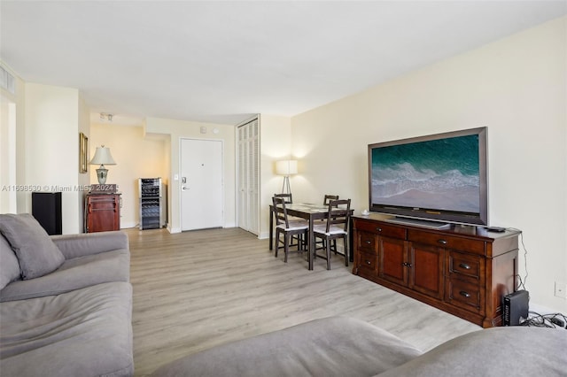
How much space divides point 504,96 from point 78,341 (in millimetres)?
3393

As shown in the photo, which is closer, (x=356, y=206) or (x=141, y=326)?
(x=141, y=326)

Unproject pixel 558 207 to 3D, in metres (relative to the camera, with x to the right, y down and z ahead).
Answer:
(2.15, 0.15, 2.21)

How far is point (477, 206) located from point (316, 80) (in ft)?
7.44

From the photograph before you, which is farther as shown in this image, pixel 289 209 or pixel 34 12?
pixel 289 209

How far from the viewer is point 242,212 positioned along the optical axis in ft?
21.2

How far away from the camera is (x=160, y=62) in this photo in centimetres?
302

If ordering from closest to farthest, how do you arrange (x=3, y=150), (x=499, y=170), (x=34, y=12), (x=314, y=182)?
(x=34, y=12), (x=499, y=170), (x=3, y=150), (x=314, y=182)

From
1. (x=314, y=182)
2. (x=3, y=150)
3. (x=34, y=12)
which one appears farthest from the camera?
(x=314, y=182)

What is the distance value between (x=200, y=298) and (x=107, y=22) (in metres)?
2.53

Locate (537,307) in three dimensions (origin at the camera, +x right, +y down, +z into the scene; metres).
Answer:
(2.09, 0.98, 2.33)

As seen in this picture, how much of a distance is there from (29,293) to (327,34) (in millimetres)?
2811

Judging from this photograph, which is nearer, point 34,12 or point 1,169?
point 34,12

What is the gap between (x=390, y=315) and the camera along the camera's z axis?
2420 mm

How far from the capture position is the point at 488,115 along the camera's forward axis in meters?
2.61

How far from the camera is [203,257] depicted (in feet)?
13.8

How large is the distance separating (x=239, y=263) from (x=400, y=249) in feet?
6.89

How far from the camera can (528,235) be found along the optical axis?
7.79ft

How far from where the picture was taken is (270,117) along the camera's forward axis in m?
5.48

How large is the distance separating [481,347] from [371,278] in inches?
106

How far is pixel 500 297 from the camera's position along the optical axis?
2244 mm

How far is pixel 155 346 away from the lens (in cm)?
196

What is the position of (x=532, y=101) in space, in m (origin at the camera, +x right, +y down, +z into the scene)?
(2.06, -0.72, 2.33)
